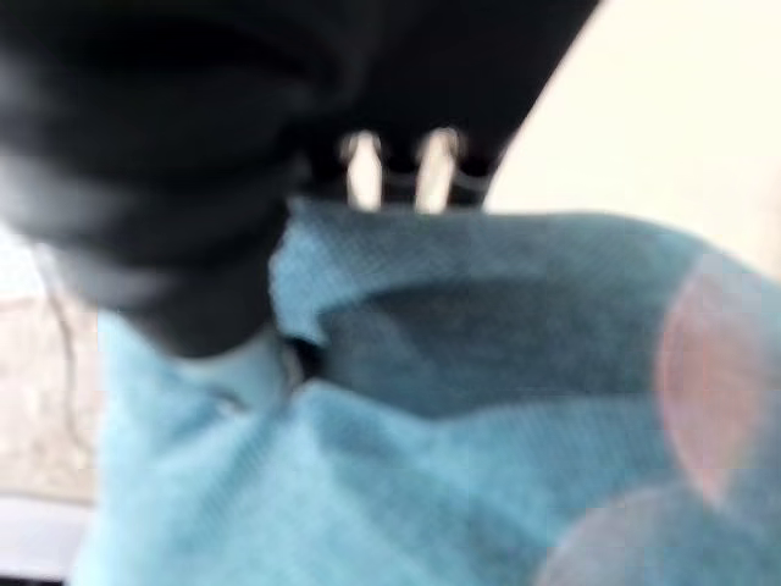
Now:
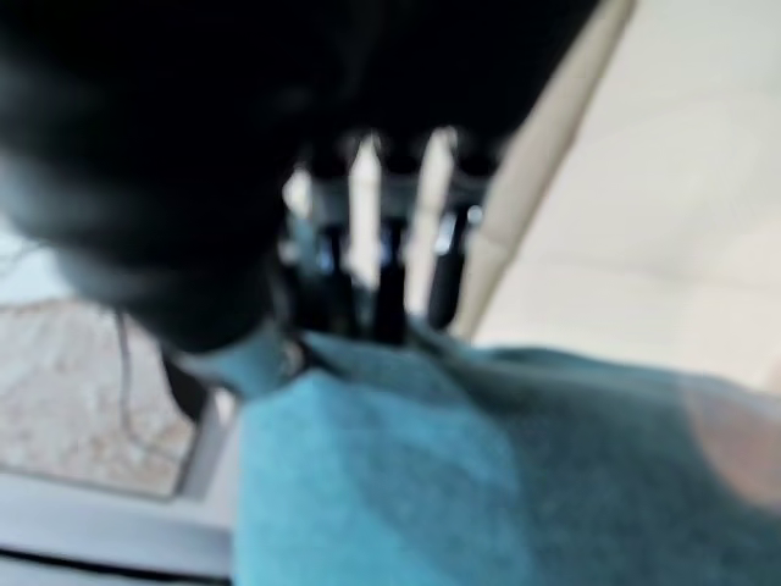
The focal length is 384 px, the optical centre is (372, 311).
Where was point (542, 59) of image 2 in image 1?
on the gripper
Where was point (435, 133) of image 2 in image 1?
on the gripper
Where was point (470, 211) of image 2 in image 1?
on the gripper
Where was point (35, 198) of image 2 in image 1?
on the gripper
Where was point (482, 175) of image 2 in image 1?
on the gripper
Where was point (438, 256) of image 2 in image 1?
moved
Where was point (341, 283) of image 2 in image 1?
moved
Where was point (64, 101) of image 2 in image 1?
on the gripper
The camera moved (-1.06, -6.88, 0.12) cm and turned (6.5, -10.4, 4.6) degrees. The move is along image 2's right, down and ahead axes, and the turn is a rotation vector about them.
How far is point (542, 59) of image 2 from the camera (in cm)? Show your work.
Match in image 1: it moves with the camera, so can't triangulate
Estimated depth ≈ 6.1 cm
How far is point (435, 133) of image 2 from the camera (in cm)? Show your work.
Match in image 1: it moves with the camera, so can't triangulate
Estimated depth ≈ 7.5 cm
